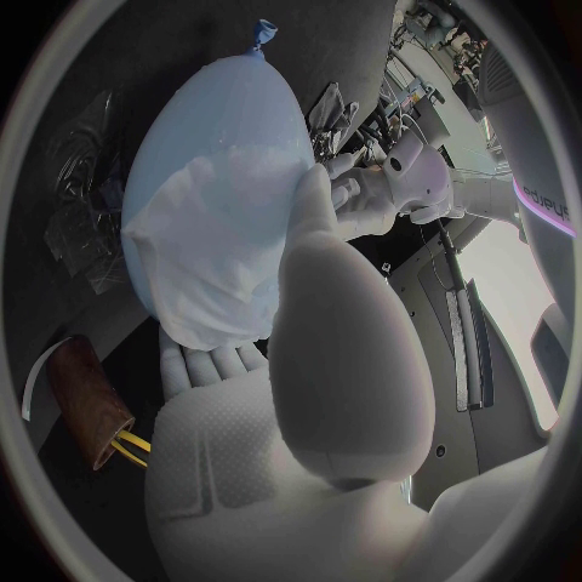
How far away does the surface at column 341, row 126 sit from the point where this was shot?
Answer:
309 mm.
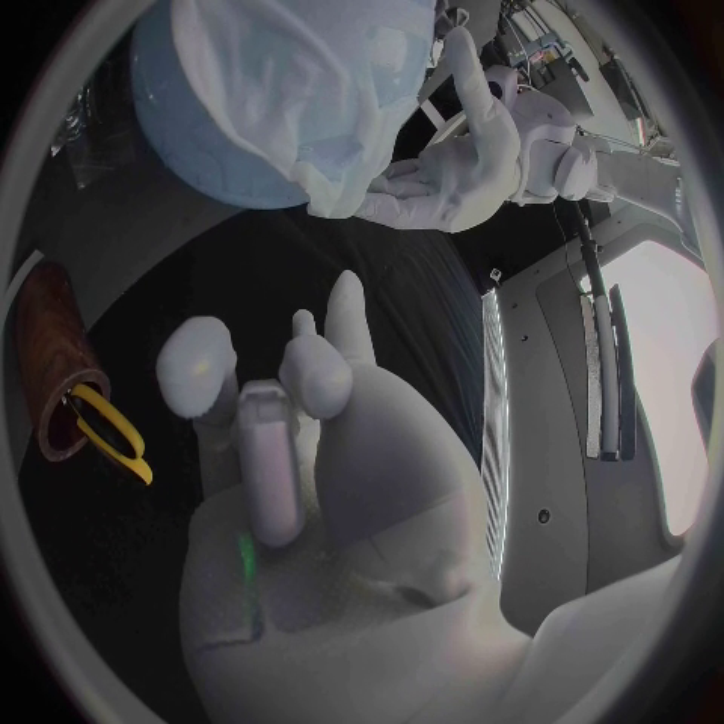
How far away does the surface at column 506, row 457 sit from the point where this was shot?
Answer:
1082 mm.
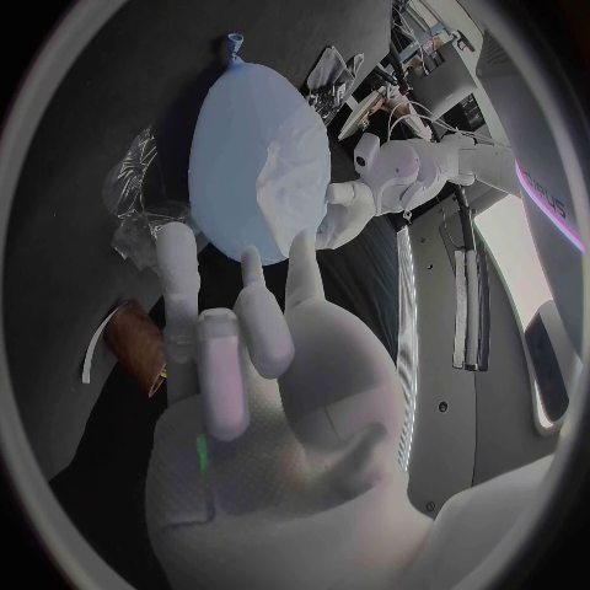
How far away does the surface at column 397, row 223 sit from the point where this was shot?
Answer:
2515 mm.
